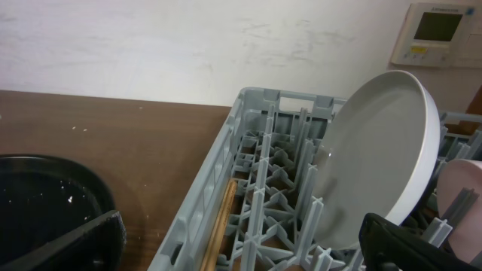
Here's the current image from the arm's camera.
Left or right of the gripper: the pale round plate seen at x=375, y=158?
From what I can see, right.
After going 0.2 meters forward, am I still short of the pale round plate seen at x=375, y=158? True or false?
false
